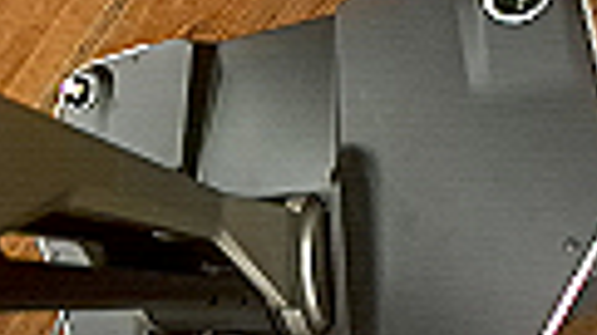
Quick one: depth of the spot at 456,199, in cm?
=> 39.7 centimeters
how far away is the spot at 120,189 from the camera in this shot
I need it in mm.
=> 204 millimeters
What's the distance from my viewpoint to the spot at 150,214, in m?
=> 0.224 meters
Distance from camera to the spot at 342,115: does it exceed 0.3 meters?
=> yes
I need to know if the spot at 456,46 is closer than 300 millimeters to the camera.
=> no
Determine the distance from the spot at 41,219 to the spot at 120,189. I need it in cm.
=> 8.1 centimeters
